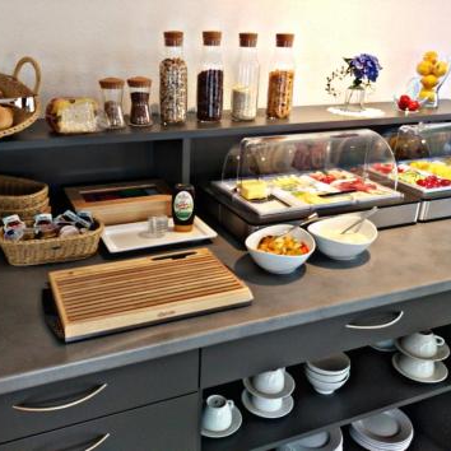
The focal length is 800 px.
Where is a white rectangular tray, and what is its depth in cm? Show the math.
Pixel: (142, 241)
Opposite edges: (102, 238), (215, 232)
Size in pixels = √((215 - 102)² + (238 - 232)²) = 113 px
Physical size ≈ 30.3 cm
Distance from the camera = focal length · physical size / size in pixels = 800 · 30.3 / 113 = 214.5 cm
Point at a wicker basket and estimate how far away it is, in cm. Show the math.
Pixel: (50, 249)
Opposite edges: (3, 251), (97, 243)
Size in pixels = √((97 - 3)² + (251 - 243)²) = 94 px
Physical size ≈ 23.5 cm
Distance from the camera = focal length · physical size / size in pixels = 800 · 23.5 / 94 = 200.0 cm
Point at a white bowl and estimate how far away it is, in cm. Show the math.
Pixel: (279, 259)
Opposite edges: (246, 247), (314, 250)
Size in pixels = √((314 - 246)² + (250 - 247)²) = 68 px
Physical size ≈ 16.5 cm
Distance from the camera = focal length · physical size / size in pixels = 800 · 16.5 / 68 = 194.1 cm
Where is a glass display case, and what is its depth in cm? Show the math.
Pixel: (308, 180)
Opposite edges: (209, 187), (395, 172)
Size in pixels = √((395 - 209)² + (187 - 172)²) = 187 px
Physical size ≈ 54.5 cm
Distance from the camera = focal length · physical size / size in pixels = 800 · 54.5 / 187 = 233.2 cm
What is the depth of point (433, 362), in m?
2.31
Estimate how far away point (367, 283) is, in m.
1.96
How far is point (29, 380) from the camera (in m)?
1.63
